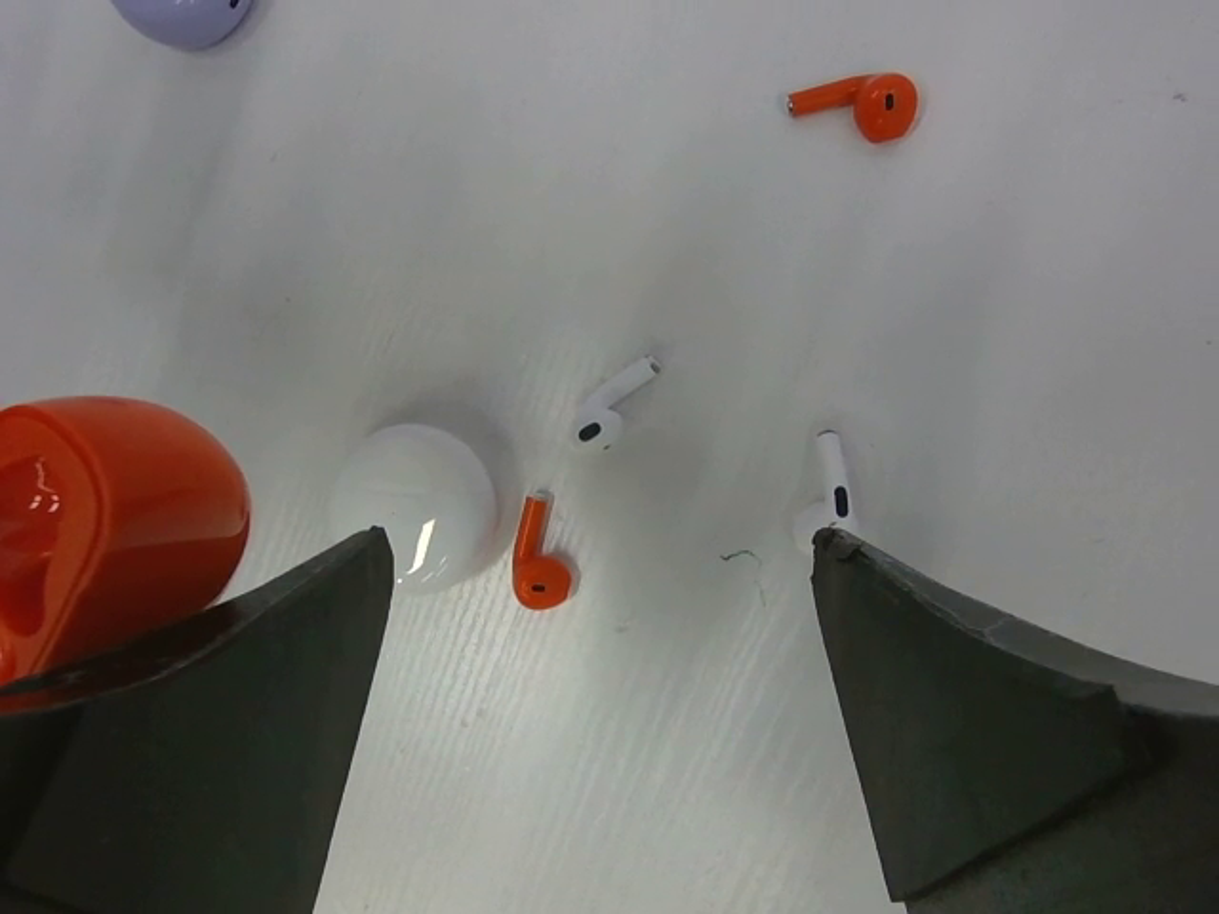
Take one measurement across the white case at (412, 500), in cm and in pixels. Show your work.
True span ≈ 4.8 cm
Opposite edges: (351, 456), (486, 555)
Span in the image = √((486 - 351)² + (555 - 456)²) = 167 px
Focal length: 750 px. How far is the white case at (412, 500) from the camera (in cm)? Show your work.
Depth = focal length × true span / span in the image = 750 × 4.8 / 167 = 21.6 cm
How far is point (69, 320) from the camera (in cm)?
25.3
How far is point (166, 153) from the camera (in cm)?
24.4
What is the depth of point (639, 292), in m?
0.210
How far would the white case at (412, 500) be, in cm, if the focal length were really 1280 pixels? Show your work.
Depth = focal length × true span / span in the image = 1280 × 4.8 / 167 = 36.8 cm
